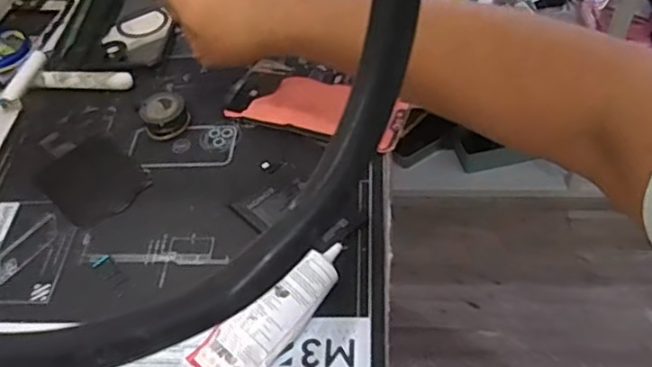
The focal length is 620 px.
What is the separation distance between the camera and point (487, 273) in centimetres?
141.3

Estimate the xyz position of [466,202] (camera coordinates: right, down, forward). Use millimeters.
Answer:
(319, 44, 1420)

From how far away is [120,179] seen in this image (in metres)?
0.52

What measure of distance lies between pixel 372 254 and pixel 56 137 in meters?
0.31

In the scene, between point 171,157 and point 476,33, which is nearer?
point 476,33

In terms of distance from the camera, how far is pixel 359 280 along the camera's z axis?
434 mm

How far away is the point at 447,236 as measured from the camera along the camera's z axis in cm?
143.9

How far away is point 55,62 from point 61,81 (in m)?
0.04

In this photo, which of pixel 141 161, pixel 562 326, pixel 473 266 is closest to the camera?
pixel 141 161

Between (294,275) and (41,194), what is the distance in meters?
0.25

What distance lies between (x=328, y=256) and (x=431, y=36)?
0.532 feet

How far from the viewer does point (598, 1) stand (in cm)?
137.1

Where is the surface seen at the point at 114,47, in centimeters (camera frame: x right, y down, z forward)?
(-21.6, -13.9, 63.6)

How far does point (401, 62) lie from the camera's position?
8.94 inches

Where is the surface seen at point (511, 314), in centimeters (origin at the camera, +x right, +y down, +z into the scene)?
(37.0, 26.1, 123.8)

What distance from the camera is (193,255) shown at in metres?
0.46

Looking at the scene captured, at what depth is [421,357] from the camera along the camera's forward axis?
1.23m

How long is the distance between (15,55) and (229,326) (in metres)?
0.41

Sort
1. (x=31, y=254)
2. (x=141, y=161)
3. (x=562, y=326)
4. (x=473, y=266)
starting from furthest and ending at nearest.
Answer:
(x=473, y=266) > (x=562, y=326) > (x=141, y=161) > (x=31, y=254)

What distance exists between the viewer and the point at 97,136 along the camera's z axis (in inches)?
21.82

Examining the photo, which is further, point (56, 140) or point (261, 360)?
point (56, 140)

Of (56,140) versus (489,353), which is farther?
(489,353)

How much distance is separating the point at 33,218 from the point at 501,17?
38.5 centimetres
